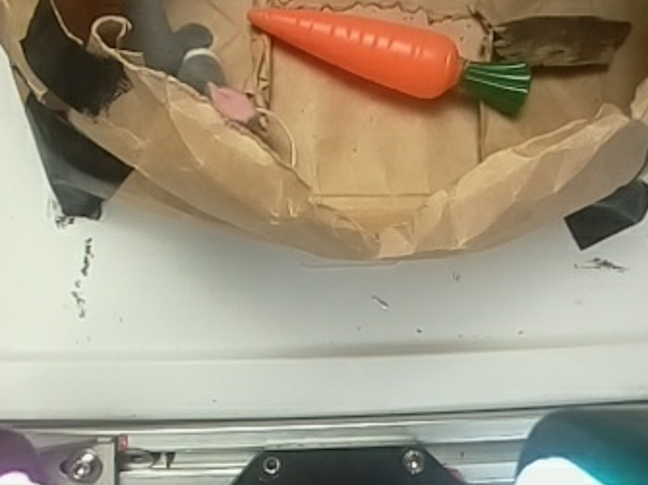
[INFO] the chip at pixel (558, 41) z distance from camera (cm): 27.5
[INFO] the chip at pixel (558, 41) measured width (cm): 2.2
